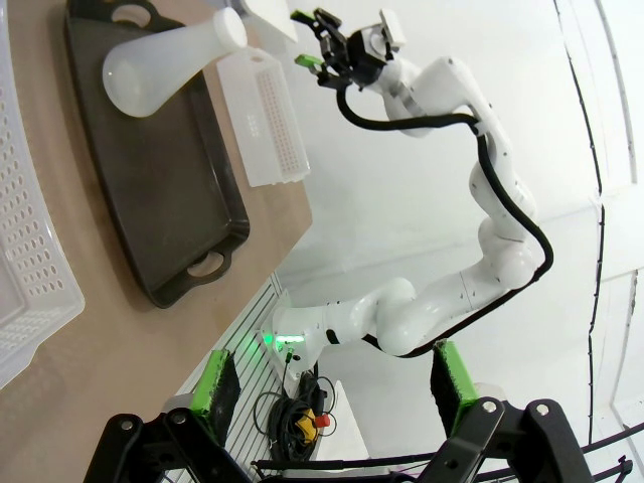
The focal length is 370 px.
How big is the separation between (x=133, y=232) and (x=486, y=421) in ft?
1.332

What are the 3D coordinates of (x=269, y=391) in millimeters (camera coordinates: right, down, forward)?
(-141, 395, 925)

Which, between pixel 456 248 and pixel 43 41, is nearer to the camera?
pixel 43 41

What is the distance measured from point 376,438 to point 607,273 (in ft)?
5.923

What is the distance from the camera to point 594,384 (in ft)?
5.933

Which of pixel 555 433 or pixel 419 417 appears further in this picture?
pixel 419 417

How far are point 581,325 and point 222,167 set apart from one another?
6.779 ft

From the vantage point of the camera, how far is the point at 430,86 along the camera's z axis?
0.540 metres

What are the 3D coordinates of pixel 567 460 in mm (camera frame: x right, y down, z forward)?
(60, 53, 64)

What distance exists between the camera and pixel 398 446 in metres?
2.258

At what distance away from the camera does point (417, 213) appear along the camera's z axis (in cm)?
176.8

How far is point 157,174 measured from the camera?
1.462 feet

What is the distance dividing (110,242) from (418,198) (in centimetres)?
156.3

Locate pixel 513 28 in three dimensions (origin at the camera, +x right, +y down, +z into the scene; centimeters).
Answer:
(84.4, -95.2, 124.3)

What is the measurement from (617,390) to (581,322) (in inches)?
34.20

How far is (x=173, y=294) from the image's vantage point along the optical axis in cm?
41.2

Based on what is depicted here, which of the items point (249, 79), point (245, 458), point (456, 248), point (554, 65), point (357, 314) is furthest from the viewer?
point (456, 248)

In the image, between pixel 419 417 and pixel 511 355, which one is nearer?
pixel 511 355

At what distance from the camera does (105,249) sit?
1.121ft

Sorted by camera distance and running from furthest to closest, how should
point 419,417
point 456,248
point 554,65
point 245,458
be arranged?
point 419,417 > point 456,248 > point 554,65 > point 245,458

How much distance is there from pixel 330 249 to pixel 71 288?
1.734m

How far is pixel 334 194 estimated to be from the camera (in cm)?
181.0

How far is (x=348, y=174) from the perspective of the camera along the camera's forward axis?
1751 millimetres
